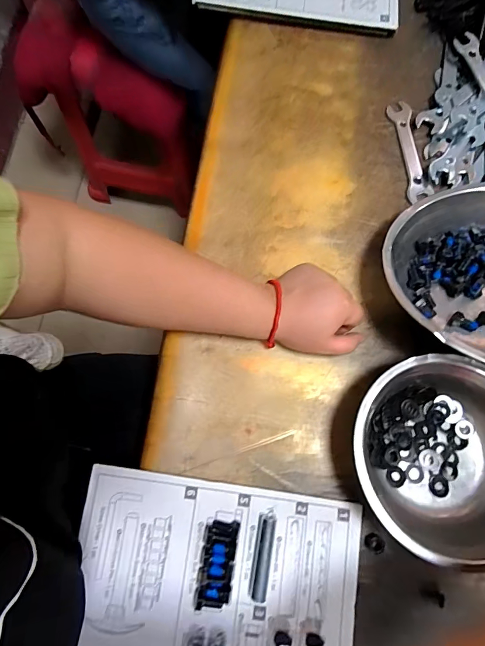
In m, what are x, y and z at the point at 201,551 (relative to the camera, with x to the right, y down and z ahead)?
(-0.041, 0.229, 0.370)

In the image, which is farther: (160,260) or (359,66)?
(359,66)

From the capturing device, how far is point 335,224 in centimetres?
46.1

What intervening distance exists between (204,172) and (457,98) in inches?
14.12

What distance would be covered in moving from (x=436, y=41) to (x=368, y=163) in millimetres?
223

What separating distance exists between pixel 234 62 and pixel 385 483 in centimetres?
56.6

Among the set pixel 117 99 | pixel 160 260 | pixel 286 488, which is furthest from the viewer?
pixel 117 99

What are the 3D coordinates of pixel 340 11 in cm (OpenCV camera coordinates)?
(13.6, -43.2, 51.2)

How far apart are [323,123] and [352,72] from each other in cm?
9.8

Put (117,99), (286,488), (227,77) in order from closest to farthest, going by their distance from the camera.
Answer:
(286,488), (227,77), (117,99)

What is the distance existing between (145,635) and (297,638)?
146mm

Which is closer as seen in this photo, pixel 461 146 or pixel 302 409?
pixel 302 409

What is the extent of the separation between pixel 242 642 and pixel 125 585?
125 mm

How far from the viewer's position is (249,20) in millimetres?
521

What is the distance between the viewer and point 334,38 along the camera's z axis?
523 millimetres

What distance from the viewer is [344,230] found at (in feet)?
1.508

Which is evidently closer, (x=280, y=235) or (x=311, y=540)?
(x=311, y=540)

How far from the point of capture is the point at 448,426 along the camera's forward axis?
15.89 inches

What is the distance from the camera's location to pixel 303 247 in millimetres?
452

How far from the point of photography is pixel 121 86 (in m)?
0.772

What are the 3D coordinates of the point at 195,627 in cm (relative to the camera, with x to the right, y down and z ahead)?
(-4.5, 29.4, 35.7)

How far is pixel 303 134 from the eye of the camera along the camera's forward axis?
0.484 m

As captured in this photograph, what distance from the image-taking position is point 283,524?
1.237ft
